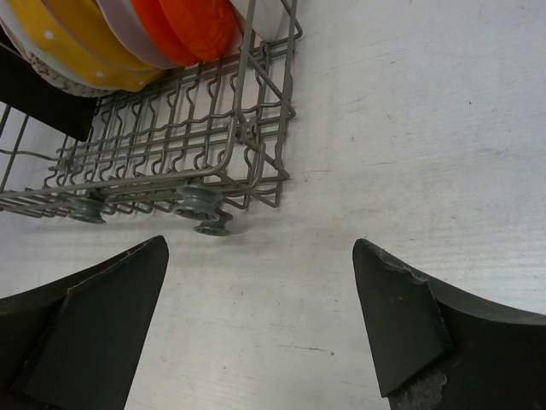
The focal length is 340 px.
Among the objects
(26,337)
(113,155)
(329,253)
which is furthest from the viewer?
(113,155)

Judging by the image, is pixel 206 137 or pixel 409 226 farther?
pixel 206 137

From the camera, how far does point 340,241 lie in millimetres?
245

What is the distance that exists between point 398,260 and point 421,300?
3.1cm

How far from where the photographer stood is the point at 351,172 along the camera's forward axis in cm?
25.6

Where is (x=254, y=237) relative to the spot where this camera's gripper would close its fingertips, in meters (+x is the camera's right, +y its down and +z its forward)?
(-0.009, 0.007, 0.132)

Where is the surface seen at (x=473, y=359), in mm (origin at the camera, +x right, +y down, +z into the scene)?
(38, 28, 62)

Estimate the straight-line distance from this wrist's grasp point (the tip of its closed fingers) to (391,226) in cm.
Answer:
11.9

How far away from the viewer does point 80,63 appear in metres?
0.30

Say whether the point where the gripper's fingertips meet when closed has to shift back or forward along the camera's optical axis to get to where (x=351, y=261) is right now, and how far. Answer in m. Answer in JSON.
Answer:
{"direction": "forward", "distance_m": 0.087}

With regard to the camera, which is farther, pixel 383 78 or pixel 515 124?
pixel 383 78

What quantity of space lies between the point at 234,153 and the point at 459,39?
0.20 m

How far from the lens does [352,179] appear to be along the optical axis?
0.831 feet

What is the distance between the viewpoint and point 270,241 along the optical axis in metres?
0.27

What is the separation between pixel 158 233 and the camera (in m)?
0.34

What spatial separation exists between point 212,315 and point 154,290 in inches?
6.09

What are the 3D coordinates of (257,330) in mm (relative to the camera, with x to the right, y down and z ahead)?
(-12, 93, 258)

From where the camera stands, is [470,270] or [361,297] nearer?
[361,297]

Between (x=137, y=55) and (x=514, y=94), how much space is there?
12.45 inches

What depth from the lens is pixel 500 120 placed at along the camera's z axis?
0.706ft

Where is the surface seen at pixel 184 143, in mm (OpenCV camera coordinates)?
(-93, -69, 350)

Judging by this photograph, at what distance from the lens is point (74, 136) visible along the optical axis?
41.6 cm

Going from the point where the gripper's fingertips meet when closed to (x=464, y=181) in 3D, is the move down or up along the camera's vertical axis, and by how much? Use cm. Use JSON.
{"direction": "up", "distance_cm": 3.5}

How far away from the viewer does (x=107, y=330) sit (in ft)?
0.32

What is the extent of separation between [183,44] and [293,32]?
0.325 feet

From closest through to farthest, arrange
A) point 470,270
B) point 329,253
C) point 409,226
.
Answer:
point 470,270
point 409,226
point 329,253

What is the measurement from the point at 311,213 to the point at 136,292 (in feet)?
0.55
